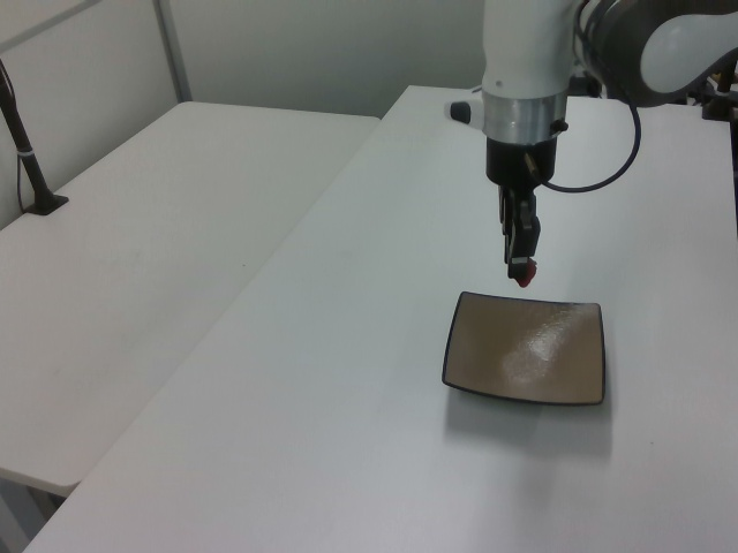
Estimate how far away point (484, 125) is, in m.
0.751
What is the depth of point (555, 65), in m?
0.690
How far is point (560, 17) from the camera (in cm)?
66.3
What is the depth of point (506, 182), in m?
0.765
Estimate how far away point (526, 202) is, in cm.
77.4
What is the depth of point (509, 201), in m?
0.794
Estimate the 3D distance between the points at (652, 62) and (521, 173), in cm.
18.3
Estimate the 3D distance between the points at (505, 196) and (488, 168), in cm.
5.1
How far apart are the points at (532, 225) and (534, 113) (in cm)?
12.1
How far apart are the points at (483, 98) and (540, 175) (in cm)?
10.3
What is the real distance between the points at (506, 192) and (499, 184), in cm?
4.7
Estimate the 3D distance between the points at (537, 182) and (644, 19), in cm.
20.5
